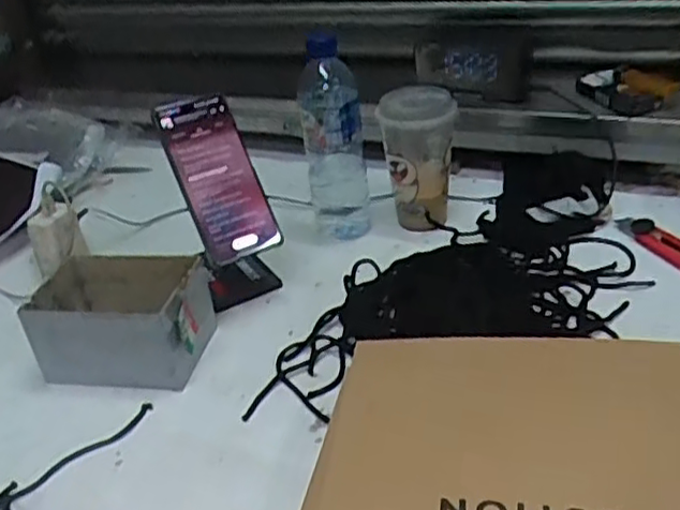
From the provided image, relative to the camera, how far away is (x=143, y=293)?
68.6cm

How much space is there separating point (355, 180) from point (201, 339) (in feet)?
0.862

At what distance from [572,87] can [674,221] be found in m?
0.209

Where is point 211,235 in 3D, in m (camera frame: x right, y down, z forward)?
(-0.124, -0.019, 0.691)

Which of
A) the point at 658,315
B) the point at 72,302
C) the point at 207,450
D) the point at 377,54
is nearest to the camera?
the point at 207,450

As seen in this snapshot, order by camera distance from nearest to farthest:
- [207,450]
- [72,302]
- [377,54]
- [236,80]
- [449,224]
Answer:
[207,450] → [72,302] → [449,224] → [377,54] → [236,80]

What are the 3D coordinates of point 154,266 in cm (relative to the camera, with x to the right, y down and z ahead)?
(-17.3, 1.1, 67.0)

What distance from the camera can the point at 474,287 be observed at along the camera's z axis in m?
0.688

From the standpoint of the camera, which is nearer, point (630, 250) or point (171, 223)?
point (630, 250)

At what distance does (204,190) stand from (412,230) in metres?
0.259

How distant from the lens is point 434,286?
685 millimetres

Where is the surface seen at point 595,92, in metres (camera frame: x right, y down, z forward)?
(0.302, -0.192, 0.847)

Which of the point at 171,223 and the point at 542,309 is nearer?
the point at 542,309

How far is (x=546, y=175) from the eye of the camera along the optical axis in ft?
2.800

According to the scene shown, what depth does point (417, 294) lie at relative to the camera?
685mm

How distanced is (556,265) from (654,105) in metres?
0.227

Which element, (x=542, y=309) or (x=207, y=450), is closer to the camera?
(x=207, y=450)

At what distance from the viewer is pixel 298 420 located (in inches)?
22.93

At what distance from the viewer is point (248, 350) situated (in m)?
0.664

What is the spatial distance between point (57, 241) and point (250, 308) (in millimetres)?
211

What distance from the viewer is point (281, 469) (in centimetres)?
54.5

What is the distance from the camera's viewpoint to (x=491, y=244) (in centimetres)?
75.6

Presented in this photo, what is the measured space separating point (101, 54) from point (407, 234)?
709mm
